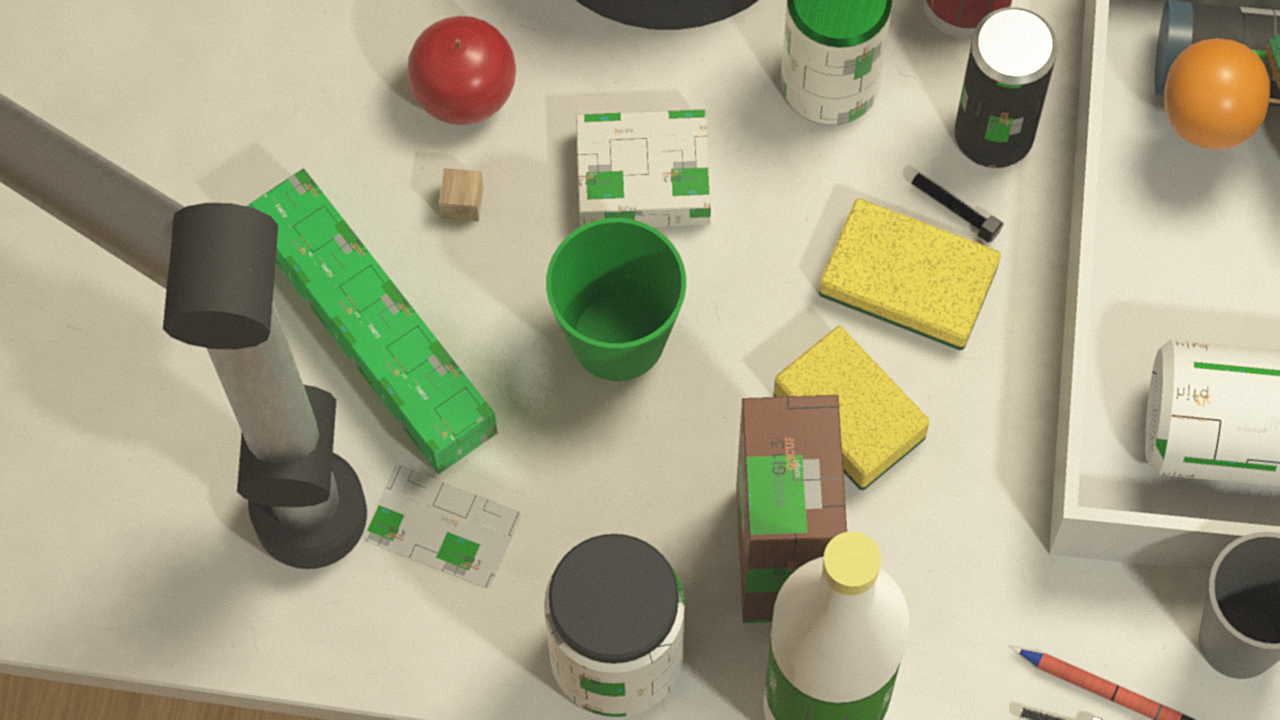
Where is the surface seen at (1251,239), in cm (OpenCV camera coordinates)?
(39.6, -7.8, 203.7)

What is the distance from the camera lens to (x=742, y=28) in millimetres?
2097

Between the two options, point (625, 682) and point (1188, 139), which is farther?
point (1188, 139)

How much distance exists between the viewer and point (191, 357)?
201.7cm

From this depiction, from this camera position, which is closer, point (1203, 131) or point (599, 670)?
point (599, 670)

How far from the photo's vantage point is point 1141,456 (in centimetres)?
198.5

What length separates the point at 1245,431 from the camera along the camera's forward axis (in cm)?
190.9

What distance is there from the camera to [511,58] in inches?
80.29

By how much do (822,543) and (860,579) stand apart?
156 millimetres

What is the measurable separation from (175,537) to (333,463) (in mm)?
113

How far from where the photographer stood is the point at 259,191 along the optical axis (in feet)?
6.751

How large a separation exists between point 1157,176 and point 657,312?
34.1 cm

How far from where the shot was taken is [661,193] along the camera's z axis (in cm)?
202.3

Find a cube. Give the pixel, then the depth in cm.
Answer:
[461,194], 202.9 cm

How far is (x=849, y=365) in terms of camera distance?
6.481 feet

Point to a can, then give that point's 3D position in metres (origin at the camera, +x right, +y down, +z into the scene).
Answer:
(1005, 87), at (0.226, -0.168, 1.943)

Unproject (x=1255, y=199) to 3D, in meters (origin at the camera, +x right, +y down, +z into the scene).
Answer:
(0.400, -0.104, 2.047)

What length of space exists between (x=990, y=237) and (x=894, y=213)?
0.065m
